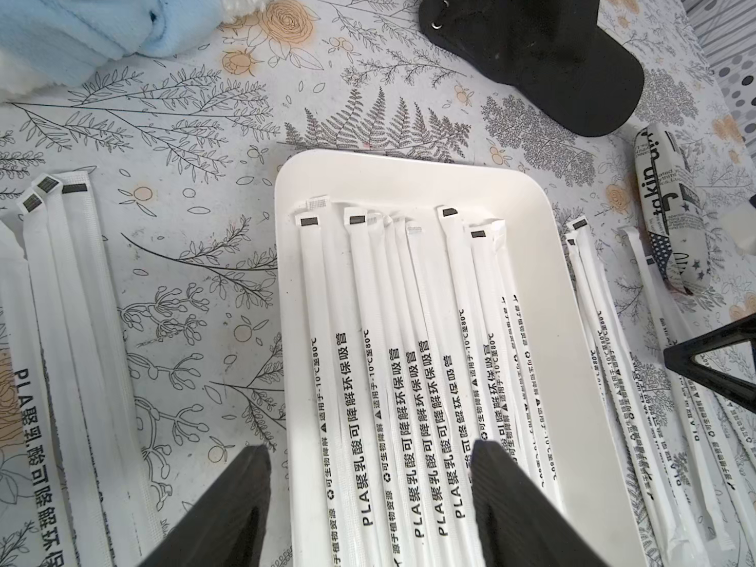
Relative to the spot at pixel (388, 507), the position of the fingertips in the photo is higher.
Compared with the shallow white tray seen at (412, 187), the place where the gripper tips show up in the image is lower.
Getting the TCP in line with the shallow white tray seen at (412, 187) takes 32 millimetres to the right and 25 millimetres up.
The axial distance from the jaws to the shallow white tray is 165 millimetres.
